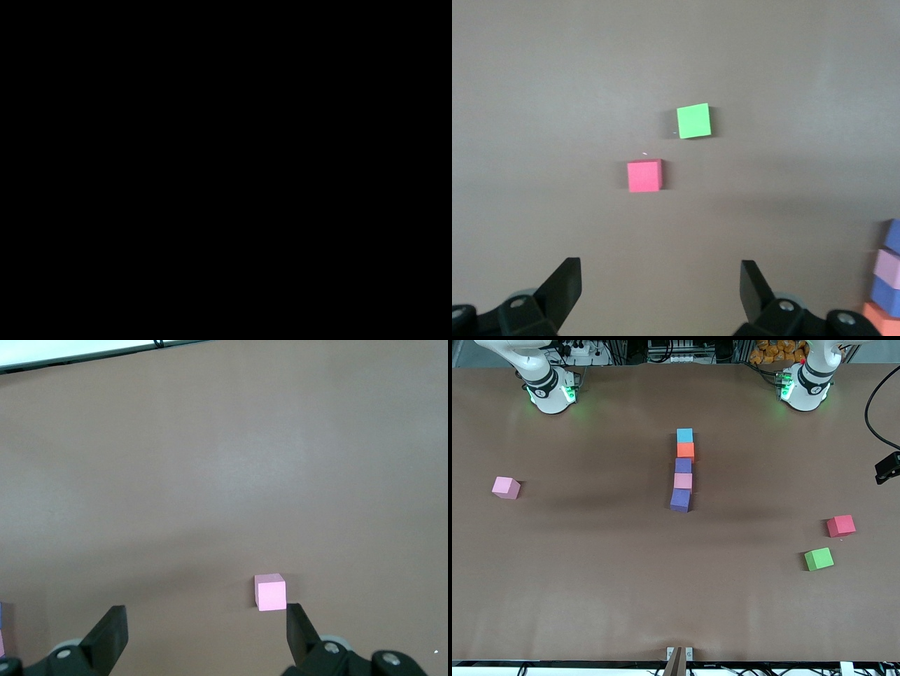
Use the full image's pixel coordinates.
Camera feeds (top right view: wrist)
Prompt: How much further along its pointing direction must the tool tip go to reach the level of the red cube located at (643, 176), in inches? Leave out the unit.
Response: 15.6

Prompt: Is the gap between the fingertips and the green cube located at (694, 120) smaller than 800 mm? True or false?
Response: True.

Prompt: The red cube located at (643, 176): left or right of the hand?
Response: left

